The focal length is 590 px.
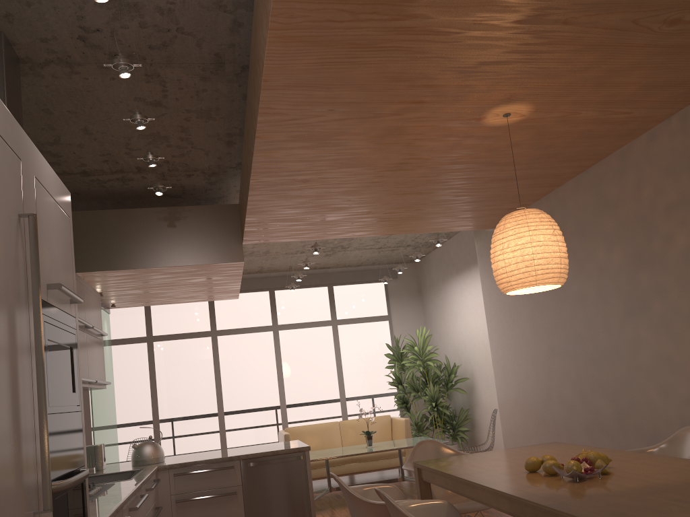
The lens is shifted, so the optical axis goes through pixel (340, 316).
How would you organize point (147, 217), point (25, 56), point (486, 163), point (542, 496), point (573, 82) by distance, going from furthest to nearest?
1. point (147, 217)
2. point (486, 163)
3. point (25, 56)
4. point (573, 82)
5. point (542, 496)

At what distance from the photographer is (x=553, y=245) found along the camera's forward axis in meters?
3.15

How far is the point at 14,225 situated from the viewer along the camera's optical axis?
5.70 feet

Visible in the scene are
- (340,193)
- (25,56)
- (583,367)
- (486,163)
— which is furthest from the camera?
(583,367)

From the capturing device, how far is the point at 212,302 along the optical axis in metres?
9.90

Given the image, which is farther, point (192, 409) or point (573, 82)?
point (192, 409)

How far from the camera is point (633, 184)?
13.5 ft

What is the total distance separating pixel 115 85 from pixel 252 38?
1220 millimetres

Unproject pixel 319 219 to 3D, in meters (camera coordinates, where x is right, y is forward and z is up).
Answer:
(-0.19, 5.14, 0.83)

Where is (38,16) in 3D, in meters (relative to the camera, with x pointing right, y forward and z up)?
(-1.55, 3.05, 1.54)

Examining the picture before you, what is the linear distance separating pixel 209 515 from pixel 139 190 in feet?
10.1

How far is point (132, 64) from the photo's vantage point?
2.85 m

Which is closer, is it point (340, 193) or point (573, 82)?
point (573, 82)

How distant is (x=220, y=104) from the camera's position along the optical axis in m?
4.17

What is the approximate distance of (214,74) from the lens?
12.4ft

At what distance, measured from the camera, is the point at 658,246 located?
12.9ft

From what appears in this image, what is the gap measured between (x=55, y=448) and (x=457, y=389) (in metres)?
7.23

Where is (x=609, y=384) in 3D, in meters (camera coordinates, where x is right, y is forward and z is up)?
(2.06, 4.55, -0.52)

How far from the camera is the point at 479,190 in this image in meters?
4.83

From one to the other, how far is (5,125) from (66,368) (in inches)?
34.9

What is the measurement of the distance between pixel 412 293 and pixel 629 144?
658 centimetres

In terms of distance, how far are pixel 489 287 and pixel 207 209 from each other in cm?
304

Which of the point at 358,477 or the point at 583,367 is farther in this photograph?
the point at 358,477
